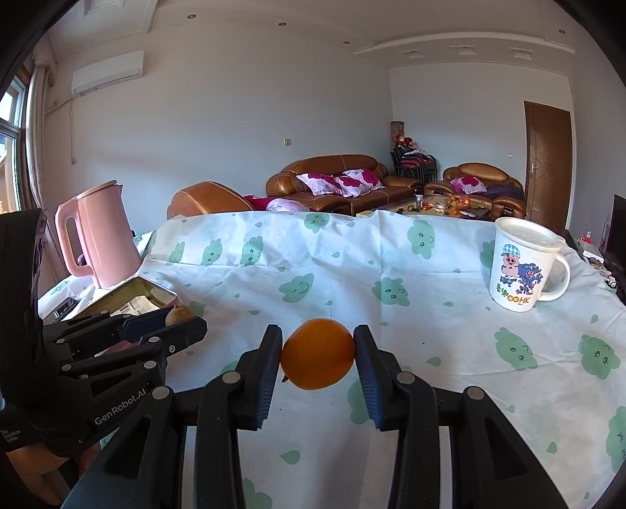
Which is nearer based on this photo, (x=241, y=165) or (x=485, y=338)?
(x=485, y=338)

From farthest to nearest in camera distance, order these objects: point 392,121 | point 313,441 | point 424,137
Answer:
point 392,121
point 424,137
point 313,441

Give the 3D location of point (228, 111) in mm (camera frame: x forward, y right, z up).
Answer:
(2107, -965, 1751)

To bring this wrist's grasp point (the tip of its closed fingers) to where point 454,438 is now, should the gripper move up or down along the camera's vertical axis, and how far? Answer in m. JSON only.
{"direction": "down", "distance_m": 0.020}

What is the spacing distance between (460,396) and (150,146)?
2.662 m

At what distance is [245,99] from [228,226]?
2618 millimetres

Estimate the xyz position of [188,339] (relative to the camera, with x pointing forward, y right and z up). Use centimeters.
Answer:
(14.3, -8.7, -4.8)

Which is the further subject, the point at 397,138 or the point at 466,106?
the point at 397,138

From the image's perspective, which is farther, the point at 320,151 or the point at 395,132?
the point at 395,132

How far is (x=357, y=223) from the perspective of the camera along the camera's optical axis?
373mm

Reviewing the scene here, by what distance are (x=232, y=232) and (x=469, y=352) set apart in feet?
1.423

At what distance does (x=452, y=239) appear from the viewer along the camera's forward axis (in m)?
0.324

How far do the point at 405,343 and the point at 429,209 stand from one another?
184.1cm

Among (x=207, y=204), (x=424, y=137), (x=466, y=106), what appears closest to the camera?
(x=207, y=204)

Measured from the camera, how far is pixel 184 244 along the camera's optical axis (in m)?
0.453

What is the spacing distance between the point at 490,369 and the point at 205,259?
47.1 centimetres

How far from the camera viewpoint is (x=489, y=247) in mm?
304

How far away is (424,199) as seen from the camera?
206.4cm

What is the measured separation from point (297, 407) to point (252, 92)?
10.059ft

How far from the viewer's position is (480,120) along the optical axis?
2.682 meters

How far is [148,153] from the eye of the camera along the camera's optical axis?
1.722 metres

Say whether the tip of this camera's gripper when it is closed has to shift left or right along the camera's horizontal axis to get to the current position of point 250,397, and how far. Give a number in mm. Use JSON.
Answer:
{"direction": "left", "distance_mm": 23}

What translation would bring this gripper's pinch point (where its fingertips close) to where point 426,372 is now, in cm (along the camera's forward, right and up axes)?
(4.5, 9.2, -5.0)

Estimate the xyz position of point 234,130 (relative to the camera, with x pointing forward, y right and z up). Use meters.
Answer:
(2.241, -0.902, 1.555)

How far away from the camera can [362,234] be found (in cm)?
36.6

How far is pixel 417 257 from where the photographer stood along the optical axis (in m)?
0.337

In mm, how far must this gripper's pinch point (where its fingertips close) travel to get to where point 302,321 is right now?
129
